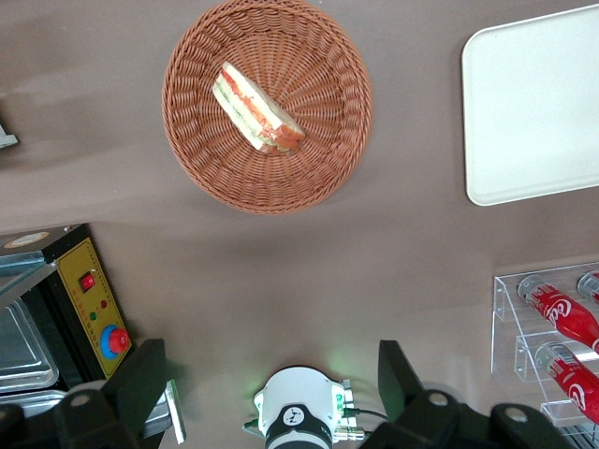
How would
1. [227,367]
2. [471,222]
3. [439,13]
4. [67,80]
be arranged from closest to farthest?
[439,13] < [67,80] < [471,222] < [227,367]

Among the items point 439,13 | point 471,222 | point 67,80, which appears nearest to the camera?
point 439,13

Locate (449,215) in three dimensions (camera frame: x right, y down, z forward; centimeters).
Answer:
(25.1, -2.4, 61.5)

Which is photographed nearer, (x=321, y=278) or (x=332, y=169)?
(x=332, y=169)

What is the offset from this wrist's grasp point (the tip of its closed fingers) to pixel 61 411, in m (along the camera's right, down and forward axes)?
(-0.054, -0.002, -0.064)

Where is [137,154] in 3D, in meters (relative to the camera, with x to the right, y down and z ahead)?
(-0.264, -0.120, 0.579)

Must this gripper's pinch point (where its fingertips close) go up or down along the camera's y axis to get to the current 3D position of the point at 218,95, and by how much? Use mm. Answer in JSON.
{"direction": "up", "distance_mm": 236}

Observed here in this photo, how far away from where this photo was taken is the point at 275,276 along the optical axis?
65.9 centimetres

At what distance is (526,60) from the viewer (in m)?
0.526

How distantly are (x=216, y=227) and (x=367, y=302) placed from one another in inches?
12.12

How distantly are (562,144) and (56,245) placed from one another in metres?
0.794

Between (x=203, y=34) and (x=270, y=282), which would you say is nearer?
(x=203, y=34)

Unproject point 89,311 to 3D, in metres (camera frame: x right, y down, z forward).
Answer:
(-0.346, 0.134, 0.586)

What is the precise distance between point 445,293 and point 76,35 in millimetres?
728

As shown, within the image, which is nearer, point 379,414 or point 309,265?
point 309,265

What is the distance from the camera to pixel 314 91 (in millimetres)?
530

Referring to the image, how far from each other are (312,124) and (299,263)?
0.242 metres

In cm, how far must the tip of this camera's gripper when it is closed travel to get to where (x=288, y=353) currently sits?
59.2

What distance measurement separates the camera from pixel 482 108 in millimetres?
550

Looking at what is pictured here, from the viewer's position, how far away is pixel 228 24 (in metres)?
0.477

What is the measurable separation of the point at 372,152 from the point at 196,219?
314mm

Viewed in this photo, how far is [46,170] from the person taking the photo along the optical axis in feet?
1.932

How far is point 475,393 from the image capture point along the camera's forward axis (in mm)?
759

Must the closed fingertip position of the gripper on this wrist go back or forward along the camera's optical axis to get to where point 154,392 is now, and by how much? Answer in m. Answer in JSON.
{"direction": "back", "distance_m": 0.025}

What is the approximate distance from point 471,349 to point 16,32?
928 millimetres

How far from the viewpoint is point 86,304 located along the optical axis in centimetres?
58.1

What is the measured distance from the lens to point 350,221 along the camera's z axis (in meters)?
0.619
